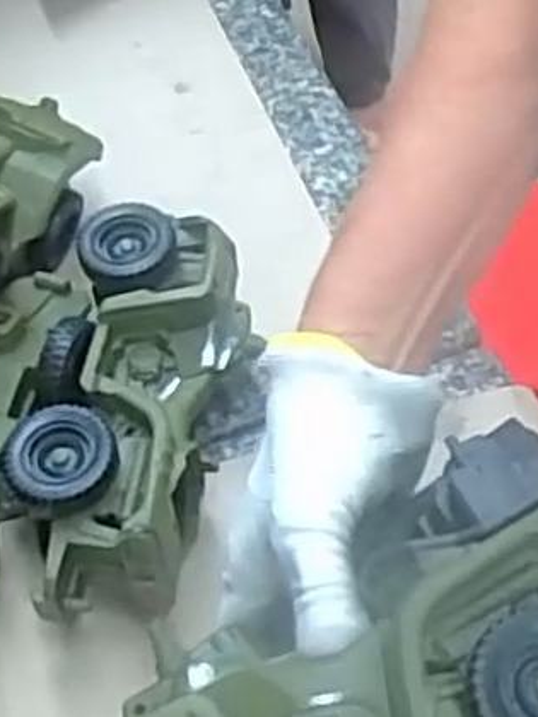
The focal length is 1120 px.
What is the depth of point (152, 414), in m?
0.463
